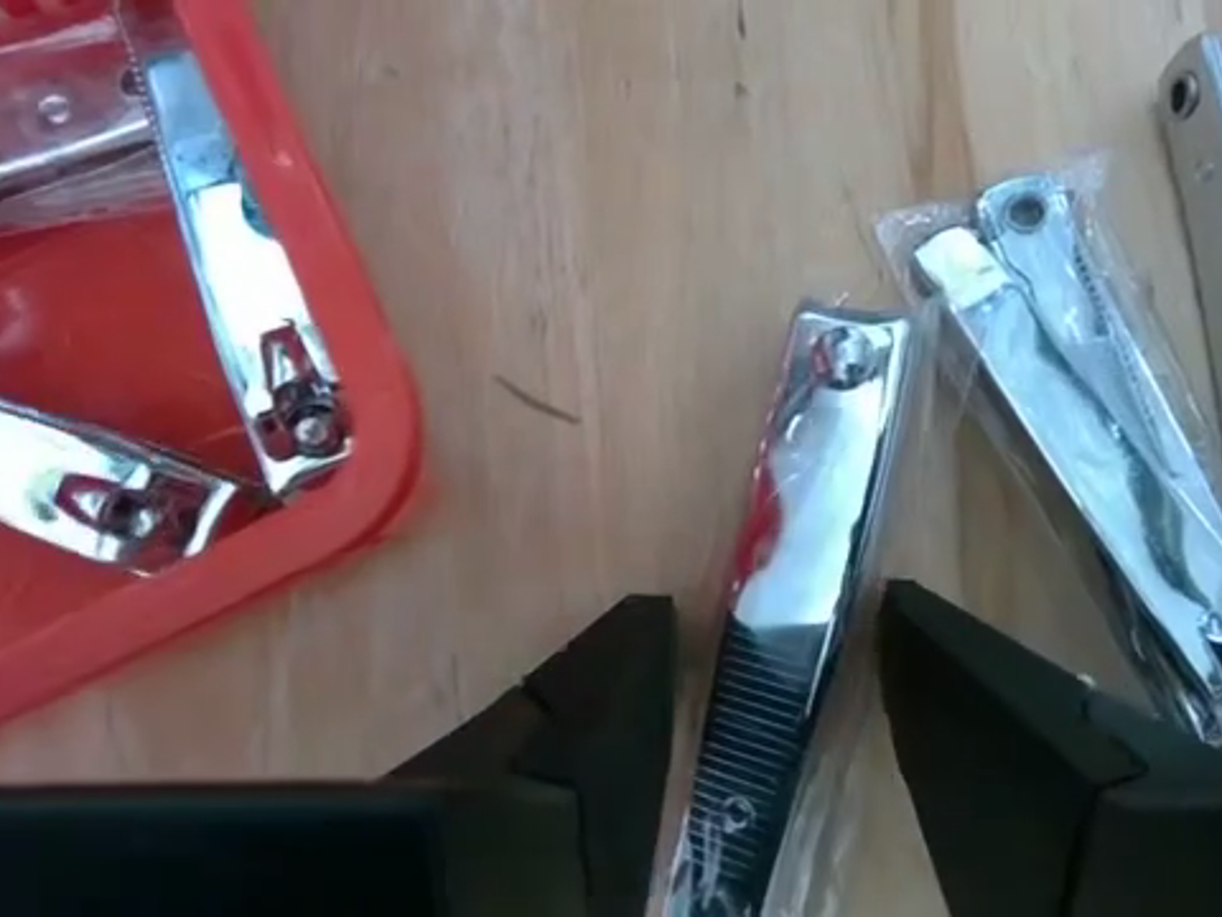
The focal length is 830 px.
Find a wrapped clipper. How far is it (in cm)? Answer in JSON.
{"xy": [805, 513], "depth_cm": 9.4}
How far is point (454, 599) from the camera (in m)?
0.104
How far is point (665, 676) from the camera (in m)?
0.089
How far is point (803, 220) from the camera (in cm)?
10.8
